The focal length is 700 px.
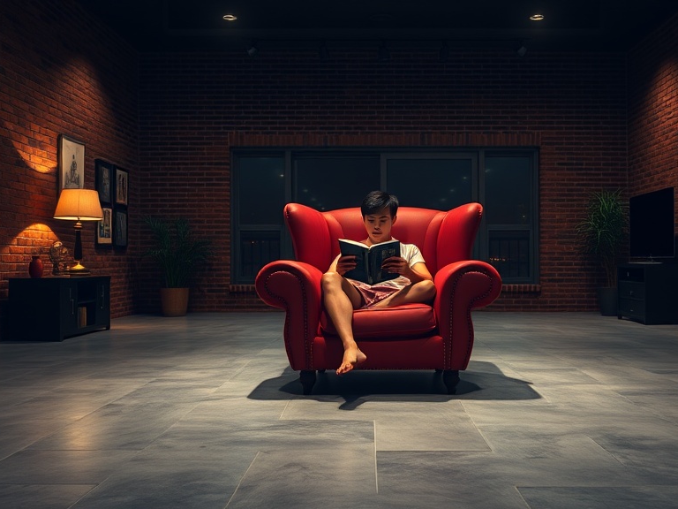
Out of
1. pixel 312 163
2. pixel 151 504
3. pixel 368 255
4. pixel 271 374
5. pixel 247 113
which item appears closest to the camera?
pixel 151 504

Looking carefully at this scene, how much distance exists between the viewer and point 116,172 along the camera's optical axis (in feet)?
27.1

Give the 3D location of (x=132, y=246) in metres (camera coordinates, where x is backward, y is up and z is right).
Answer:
(-8.85, 0.10, -2.55)

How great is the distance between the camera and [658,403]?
306 centimetres

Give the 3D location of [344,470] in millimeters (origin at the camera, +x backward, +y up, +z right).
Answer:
(-2110, -648, 18)

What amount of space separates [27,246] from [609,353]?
15.9ft

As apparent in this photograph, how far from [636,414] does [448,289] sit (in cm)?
100

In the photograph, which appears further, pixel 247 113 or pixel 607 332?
pixel 247 113

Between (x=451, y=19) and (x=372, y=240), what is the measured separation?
16.1ft

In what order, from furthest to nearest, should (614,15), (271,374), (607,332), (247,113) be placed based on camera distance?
(247,113), (614,15), (607,332), (271,374)

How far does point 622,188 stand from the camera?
8.77 m

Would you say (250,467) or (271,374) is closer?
(250,467)

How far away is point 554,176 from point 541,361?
489 cm

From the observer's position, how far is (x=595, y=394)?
3296mm

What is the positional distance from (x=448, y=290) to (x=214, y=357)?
2045mm

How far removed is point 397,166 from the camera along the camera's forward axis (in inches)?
359

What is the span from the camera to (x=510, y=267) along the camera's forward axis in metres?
9.40

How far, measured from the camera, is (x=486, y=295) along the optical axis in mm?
3359

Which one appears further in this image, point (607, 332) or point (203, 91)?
point (203, 91)

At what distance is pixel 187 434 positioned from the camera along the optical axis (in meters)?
2.62

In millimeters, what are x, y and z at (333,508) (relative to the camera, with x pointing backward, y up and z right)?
(-1791, -646, -14)

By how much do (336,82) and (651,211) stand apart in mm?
4107

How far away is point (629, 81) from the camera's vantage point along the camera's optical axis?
343 inches
